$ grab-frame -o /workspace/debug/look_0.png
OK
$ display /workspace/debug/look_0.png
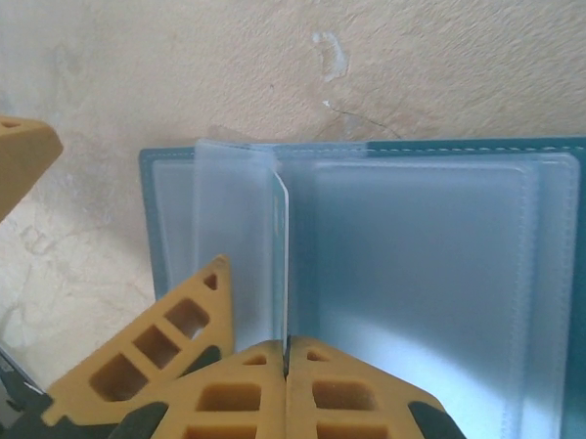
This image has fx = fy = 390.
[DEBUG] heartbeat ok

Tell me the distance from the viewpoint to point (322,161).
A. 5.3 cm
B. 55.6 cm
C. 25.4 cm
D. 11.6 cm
D
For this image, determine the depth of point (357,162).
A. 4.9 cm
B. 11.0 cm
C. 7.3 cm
B
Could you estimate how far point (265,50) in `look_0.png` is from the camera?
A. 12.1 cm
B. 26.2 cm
A
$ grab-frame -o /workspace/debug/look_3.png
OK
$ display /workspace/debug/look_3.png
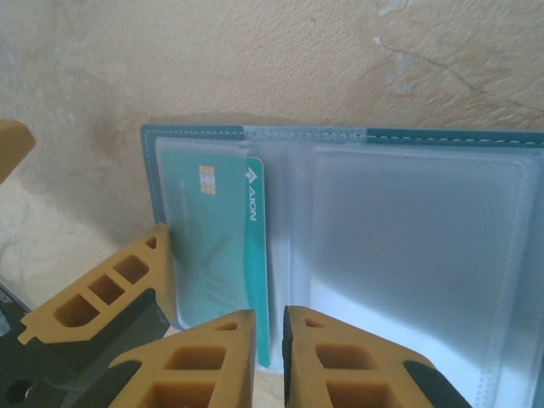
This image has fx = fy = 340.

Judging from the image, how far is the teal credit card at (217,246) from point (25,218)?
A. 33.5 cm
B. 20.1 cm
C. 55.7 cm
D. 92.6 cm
B
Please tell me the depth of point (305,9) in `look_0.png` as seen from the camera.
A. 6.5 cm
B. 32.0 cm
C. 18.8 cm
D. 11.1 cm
D
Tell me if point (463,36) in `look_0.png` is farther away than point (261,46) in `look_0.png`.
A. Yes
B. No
B
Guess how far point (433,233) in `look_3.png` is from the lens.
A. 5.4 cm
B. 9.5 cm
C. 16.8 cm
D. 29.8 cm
B
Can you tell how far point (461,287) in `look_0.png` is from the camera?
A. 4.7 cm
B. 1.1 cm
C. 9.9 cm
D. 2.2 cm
C
